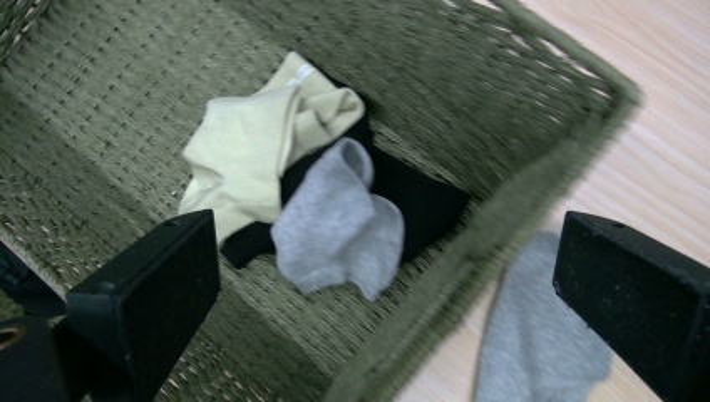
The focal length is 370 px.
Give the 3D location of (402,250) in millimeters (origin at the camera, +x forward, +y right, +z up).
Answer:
(234, 31, -32)

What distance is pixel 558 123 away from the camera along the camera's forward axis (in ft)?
0.616

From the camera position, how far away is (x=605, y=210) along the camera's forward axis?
10.09 inches

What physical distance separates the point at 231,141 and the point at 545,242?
231 millimetres

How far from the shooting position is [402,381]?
147 mm

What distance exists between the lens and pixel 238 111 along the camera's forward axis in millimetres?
247

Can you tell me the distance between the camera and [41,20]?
30.0cm

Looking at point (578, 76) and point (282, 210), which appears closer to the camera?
point (578, 76)

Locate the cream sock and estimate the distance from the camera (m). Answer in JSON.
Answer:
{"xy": [252, 143], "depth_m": 0.241}

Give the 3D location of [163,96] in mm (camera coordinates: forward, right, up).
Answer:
(288, -152, 83)

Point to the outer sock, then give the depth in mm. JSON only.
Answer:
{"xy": [536, 335], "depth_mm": 256}

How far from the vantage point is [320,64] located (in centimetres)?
27.8

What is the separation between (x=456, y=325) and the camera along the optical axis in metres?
0.146

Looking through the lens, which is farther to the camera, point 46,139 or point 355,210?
point 46,139

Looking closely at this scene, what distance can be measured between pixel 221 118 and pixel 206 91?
0.048 meters

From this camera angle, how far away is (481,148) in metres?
0.261

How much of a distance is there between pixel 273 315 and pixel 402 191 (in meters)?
0.132

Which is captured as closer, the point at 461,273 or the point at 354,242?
the point at 461,273

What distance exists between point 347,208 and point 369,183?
0.064 ft
